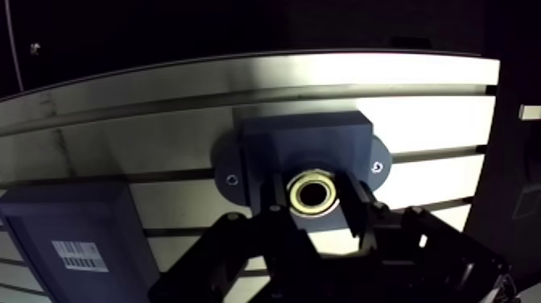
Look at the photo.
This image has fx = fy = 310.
[INFO] depth reading for the dark blue housing @ (x=306, y=137) (centimetres): 17.2
[INFO] point (x=85, y=280) or point (x=236, y=153) in front: point (x=236, y=153)
[INFO] point (x=20, y=214) depth value (centimetres): 18.7
[INFO] point (x=386, y=109) camera distance (centimetres): 19.0
[INFO] depth at the bearing @ (x=315, y=194) (centimetres): 18.1
